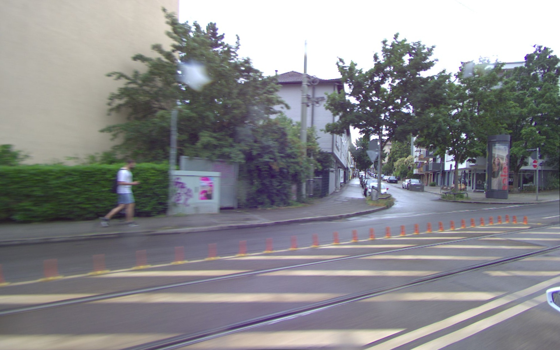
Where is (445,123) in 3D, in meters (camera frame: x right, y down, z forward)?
(13.35, -4.18, 23.41)

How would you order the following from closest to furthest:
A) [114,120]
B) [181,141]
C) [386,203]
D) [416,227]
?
1. [416,227]
2. [181,141]
3. [114,120]
4. [386,203]

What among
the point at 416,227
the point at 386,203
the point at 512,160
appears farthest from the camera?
the point at 512,160

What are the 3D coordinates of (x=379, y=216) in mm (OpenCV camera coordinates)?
(3999, 1579, 11858)

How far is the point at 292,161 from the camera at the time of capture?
1460 centimetres

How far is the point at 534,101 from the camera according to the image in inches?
1070

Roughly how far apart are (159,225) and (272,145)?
615 cm

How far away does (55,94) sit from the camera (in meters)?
11.1

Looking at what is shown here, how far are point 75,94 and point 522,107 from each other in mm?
34570

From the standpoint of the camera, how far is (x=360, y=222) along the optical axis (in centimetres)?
1018

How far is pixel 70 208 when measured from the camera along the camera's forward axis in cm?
870

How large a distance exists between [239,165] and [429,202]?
1404 centimetres

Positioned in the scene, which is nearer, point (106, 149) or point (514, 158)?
point (106, 149)

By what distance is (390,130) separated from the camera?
19.5 meters

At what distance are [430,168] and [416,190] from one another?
2264 cm

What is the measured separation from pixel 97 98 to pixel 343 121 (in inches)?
569

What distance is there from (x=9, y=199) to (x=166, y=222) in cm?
425

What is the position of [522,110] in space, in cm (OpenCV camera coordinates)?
(2269, -606, 2715)

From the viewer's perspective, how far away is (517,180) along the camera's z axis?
34.8 meters

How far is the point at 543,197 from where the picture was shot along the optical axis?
2079 cm

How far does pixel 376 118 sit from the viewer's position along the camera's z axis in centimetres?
1959

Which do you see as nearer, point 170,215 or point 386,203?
point 170,215
